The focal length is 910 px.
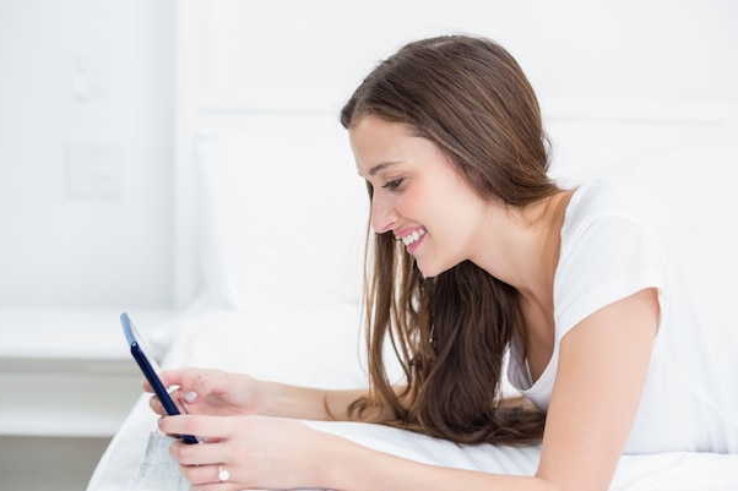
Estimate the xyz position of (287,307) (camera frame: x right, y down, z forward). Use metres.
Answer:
(-0.17, 0.13, 1.93)

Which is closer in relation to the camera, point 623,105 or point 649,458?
point 649,458

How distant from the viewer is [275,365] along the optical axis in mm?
1507

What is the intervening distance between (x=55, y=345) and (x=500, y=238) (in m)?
1.10

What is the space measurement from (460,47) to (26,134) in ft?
5.01

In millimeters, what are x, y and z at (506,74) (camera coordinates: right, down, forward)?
(165, -205, 1089)

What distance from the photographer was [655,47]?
2285 millimetres

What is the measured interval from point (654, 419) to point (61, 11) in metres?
1.79

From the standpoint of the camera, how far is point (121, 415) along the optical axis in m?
1.94

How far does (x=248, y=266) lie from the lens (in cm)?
194

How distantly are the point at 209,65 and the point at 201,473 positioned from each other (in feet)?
4.89

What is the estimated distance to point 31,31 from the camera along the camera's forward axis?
2259mm

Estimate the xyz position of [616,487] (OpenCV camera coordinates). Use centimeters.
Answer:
(26, 26, 98)

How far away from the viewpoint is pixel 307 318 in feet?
6.04

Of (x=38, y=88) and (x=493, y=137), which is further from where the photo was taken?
(x=38, y=88)

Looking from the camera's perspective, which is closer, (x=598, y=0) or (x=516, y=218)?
(x=516, y=218)

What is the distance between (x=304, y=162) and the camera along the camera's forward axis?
203cm

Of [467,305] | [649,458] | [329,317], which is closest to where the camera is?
[649,458]

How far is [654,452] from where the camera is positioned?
109 centimetres

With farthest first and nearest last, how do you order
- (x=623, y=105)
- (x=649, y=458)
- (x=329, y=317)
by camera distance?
(x=623, y=105) > (x=329, y=317) > (x=649, y=458)

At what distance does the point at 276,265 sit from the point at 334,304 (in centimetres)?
15

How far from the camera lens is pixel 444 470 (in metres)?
0.92

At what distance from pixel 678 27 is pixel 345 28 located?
834 millimetres
